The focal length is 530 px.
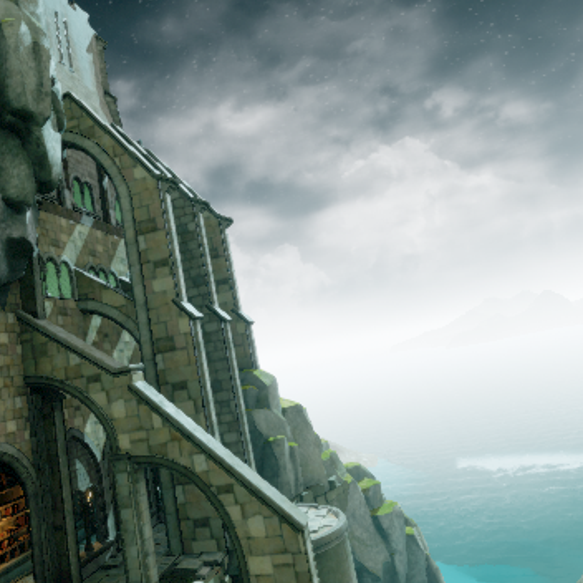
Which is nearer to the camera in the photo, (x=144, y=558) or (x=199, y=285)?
(x=144, y=558)

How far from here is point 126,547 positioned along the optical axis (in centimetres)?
1765

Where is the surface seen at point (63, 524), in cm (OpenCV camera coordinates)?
(-817, 822, 1850)

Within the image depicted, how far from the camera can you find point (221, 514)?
1730 centimetres

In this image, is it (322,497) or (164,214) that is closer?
(164,214)

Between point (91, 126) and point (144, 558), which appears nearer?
point (144, 558)

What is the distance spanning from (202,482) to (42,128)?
43.8ft

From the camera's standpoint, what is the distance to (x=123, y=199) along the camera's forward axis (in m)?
23.3

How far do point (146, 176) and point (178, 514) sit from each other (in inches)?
571

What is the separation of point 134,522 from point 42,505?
3796 mm

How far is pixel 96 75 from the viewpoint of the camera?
108 feet

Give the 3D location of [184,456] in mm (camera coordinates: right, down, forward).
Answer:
(-3636, 5392, 17609)

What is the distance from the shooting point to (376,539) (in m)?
32.4

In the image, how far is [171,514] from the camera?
21.8 metres

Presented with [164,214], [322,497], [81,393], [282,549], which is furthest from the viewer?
[322,497]

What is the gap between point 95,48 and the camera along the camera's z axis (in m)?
33.5

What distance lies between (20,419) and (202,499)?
7888 millimetres

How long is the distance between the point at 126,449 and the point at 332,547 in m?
9.57

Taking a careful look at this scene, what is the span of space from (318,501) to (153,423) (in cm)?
1485

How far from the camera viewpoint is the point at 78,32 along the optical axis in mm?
31577

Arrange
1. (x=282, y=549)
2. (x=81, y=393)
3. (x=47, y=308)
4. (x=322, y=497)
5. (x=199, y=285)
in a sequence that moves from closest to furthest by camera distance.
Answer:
(x=282, y=549), (x=81, y=393), (x=47, y=308), (x=199, y=285), (x=322, y=497)

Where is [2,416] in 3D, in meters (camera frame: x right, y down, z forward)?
(-10.11, 4.34, 17.56)

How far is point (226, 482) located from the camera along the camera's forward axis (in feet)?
56.7
